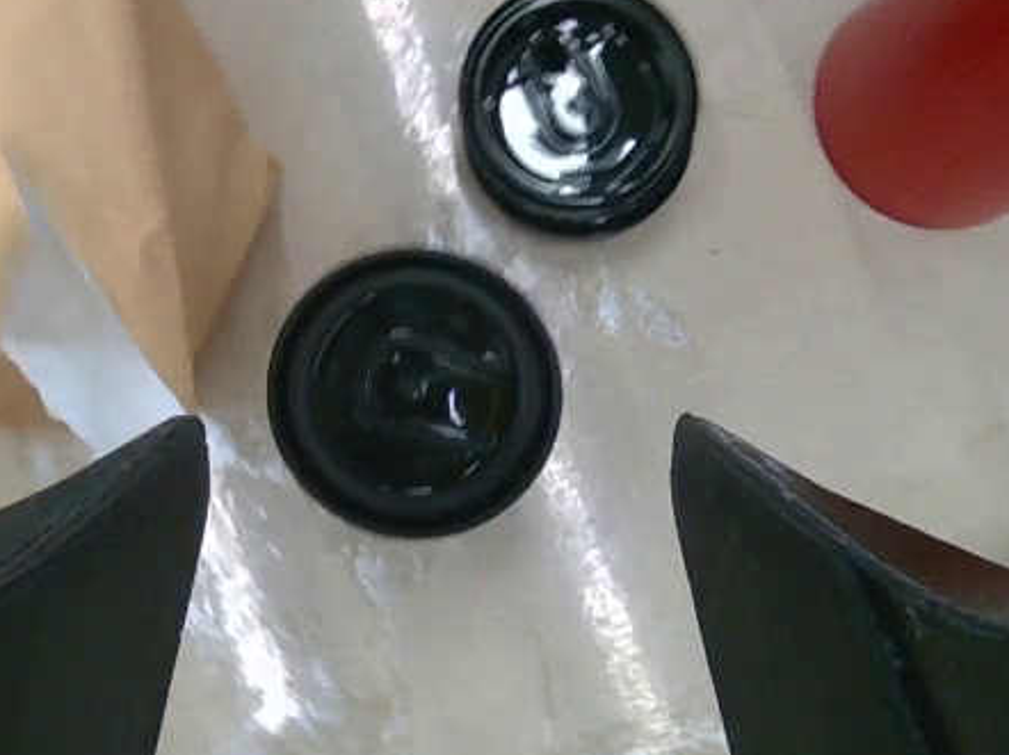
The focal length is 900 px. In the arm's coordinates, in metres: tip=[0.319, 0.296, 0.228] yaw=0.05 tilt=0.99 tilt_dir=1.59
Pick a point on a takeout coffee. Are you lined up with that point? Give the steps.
Takeout coffee: pixel (414, 388)
Going straight down, the gripper lands at: (432, 434)
Offset right in the image ~ -0.005 m
Offset up in the image ~ 0.013 m
Image right, in the arm's axes = (cos(yaw), sin(yaw)) = (cos(0.05), sin(0.05)) = (0.999, 0.050)
Image up, in the arm's axes = (-sin(yaw), cos(yaw)) = (-0.050, 0.999)
Move = offset right * image right + offset up * image up = -0.005 * (0.999, 0.050) + 0.013 * (-0.050, 0.999) = (-0.006, 0.013) m
Goal = tip + move = (0.319, 0.296) + (-0.006, 0.013) = (0.313, 0.309) m
Length of the move = sqrt((-0.006)**2 + 0.013**2) = 0.014 m
Lined up (within 0.02 m)? 0.014 < 0.02, so yes
